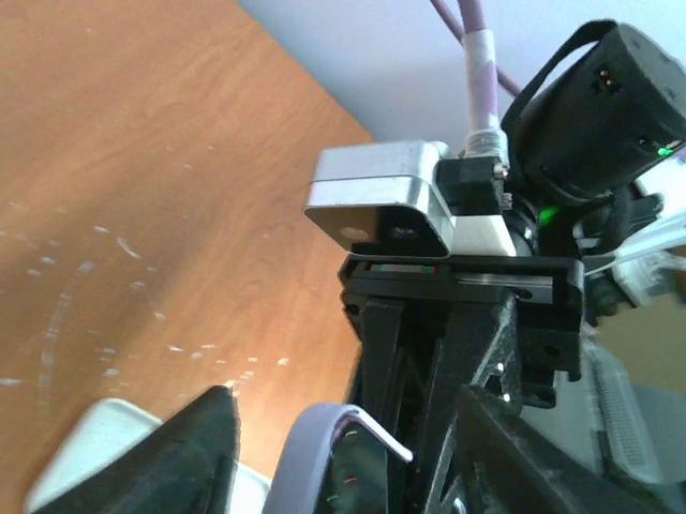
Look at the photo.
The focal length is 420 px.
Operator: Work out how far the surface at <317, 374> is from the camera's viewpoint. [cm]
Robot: approx. 40.6 cm
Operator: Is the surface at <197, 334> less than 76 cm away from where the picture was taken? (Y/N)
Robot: Y
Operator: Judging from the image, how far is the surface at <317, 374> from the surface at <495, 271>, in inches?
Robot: approx. 10.9 in
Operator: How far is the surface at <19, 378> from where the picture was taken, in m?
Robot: approx. 0.256 m
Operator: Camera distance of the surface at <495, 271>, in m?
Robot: approx. 0.166 m
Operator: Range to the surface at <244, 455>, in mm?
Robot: approx. 325 mm
